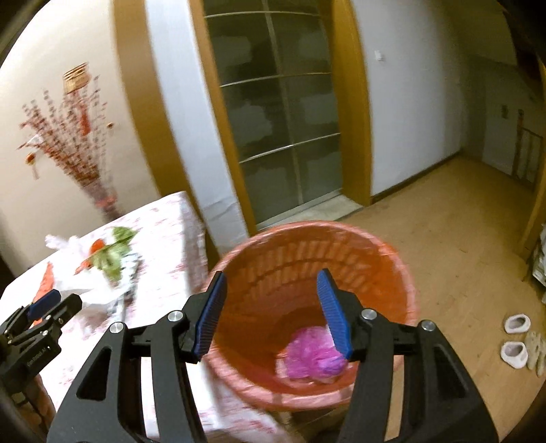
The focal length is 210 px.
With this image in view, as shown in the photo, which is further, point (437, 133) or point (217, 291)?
point (437, 133)

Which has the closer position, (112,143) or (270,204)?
(112,143)

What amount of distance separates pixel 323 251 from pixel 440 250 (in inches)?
49.32

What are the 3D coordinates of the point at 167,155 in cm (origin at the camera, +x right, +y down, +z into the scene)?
(-47.8, -30.1, 83.7)

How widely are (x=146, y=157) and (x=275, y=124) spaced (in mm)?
848

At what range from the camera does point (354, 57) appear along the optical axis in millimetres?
987

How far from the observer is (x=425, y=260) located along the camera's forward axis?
105.0 cm

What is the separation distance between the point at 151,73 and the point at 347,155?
1442mm

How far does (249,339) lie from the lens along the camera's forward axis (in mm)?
330

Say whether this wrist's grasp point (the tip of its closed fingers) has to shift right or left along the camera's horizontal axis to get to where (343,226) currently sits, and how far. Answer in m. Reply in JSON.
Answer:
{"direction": "right", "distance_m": 0.112}

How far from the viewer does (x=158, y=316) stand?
230mm

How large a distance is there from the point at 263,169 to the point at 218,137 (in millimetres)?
543

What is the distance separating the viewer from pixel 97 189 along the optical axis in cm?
50.8

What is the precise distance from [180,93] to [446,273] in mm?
1707

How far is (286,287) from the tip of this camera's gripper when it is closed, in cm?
28.9

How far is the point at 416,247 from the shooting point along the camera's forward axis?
3.758ft

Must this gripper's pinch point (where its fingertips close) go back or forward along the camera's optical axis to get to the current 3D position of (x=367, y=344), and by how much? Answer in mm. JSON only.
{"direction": "back", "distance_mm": 69}

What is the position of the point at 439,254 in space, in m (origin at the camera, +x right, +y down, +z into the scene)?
(1.085, 0.212, 1.049)

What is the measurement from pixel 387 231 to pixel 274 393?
143.5 centimetres

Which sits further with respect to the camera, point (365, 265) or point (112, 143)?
point (112, 143)

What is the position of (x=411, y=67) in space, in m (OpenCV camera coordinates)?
(1.220, -1.356, 1.160)

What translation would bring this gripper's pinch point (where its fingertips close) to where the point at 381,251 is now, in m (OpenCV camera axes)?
(0.152, 0.005, 0.138)

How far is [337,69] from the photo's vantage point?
46.07 inches

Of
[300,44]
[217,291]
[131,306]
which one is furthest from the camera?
[300,44]

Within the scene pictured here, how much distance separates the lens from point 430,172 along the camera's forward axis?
193.5 centimetres

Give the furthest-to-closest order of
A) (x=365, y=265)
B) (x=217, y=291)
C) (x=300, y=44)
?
1. (x=300, y=44)
2. (x=365, y=265)
3. (x=217, y=291)

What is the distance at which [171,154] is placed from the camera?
2.768ft
